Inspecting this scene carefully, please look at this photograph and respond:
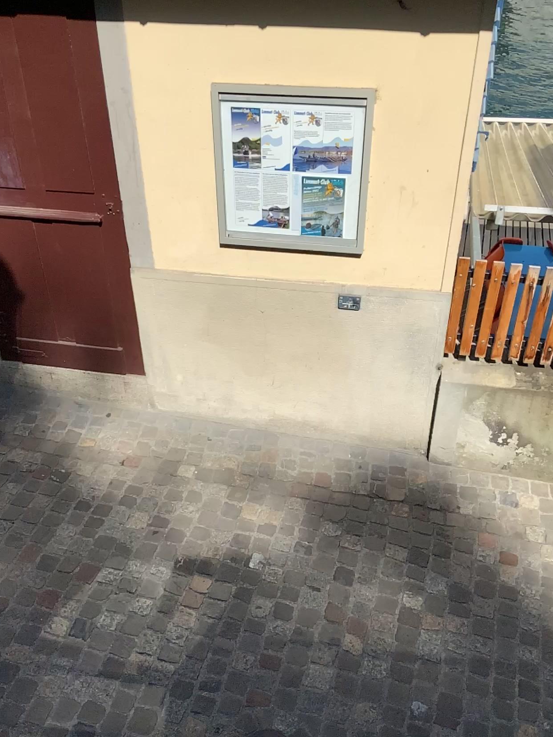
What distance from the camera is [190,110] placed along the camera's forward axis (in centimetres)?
319

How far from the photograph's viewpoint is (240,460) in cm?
397

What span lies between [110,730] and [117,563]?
0.82 meters

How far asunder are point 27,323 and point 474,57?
2.73 m

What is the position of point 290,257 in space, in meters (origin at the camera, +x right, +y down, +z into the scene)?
(0.07, -0.55, 3.49)

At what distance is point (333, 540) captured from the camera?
3.55 metres

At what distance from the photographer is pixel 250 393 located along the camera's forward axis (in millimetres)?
4005

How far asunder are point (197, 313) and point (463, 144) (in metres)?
1.57

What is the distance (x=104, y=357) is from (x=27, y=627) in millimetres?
1561

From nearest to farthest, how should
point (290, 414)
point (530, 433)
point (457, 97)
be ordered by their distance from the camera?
point (457, 97), point (530, 433), point (290, 414)

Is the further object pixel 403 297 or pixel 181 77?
pixel 403 297

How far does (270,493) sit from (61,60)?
2.32 m

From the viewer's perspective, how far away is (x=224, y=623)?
3.12m

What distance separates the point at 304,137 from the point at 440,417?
162cm

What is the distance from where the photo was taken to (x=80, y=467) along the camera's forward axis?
3.87 m

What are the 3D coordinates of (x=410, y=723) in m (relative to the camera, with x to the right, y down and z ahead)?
(0.53, 1.40, 2.77)

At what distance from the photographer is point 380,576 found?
3379mm

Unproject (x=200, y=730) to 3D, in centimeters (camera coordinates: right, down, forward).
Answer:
(-29, 140, 271)

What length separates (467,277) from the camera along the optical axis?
11.3 feet

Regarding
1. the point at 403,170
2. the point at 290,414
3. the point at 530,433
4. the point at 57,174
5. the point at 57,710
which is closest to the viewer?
the point at 57,710

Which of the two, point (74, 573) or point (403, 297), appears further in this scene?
point (403, 297)

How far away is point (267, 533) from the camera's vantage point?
140 inches

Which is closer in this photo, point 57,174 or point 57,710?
point 57,710
